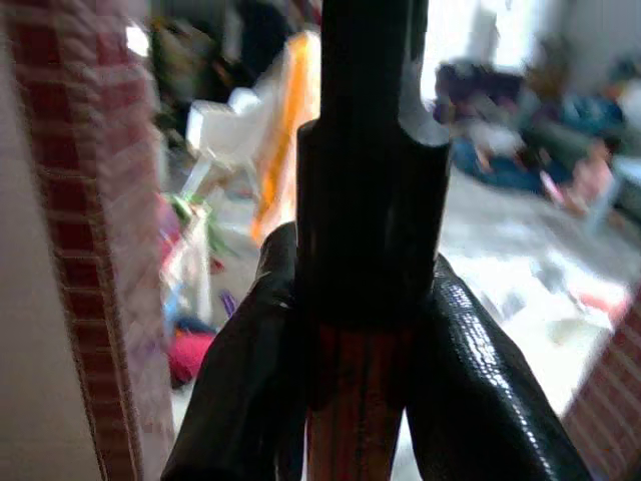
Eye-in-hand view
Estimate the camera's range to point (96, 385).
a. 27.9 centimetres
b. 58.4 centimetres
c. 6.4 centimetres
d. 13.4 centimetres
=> b
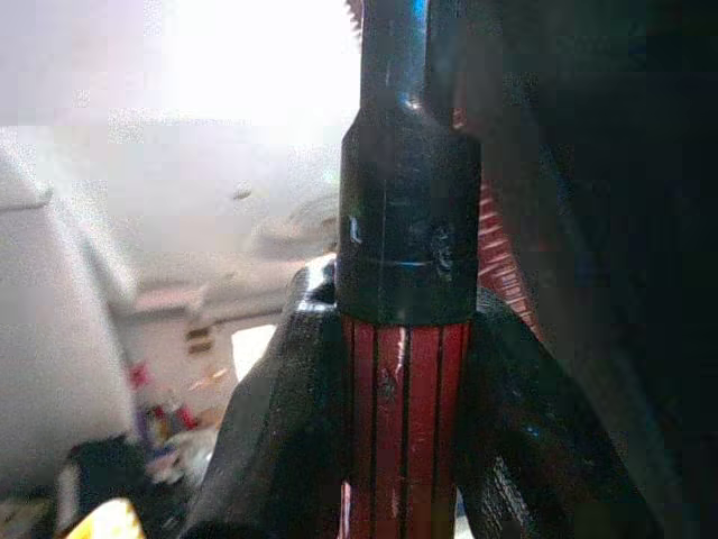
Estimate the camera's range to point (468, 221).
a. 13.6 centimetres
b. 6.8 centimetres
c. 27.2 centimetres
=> b
